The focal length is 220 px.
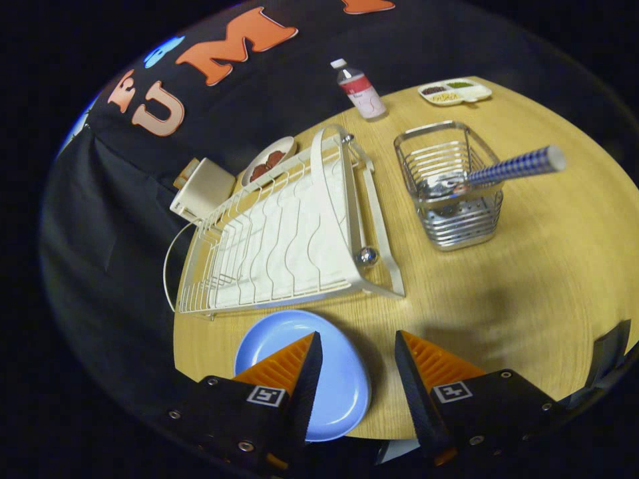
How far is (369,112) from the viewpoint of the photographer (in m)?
0.356

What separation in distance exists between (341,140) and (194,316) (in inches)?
20.60

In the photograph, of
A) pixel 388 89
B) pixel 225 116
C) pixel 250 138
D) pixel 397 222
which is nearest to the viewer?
pixel 397 222

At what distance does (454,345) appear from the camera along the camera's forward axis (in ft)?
0.442

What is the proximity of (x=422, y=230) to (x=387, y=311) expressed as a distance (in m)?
0.101

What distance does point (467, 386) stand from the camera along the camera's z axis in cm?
5.0

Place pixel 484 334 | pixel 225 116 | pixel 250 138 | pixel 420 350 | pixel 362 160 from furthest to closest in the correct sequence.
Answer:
pixel 250 138 → pixel 225 116 → pixel 362 160 → pixel 484 334 → pixel 420 350

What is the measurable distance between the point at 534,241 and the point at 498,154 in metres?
0.143

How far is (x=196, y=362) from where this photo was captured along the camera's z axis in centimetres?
37.7

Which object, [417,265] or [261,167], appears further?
[261,167]

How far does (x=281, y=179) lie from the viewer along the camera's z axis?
46.6cm

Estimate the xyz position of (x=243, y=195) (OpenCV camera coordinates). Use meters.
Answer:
(-0.144, -0.094, 0.387)

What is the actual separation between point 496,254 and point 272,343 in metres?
0.284

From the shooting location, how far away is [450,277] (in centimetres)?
16.7

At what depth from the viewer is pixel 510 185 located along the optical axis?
0.157m

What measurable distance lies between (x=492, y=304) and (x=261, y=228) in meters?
0.377

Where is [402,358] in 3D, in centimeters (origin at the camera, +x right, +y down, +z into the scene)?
(4.5, 8.0, 10.2)

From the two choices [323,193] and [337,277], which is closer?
[323,193]

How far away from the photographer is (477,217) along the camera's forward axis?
0.131 metres

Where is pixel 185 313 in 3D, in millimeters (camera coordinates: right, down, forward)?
(-247, 143, 316)

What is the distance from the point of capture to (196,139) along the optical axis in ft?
2.219

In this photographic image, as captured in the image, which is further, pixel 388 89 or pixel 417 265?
pixel 388 89

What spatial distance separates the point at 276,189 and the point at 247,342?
1.081 feet
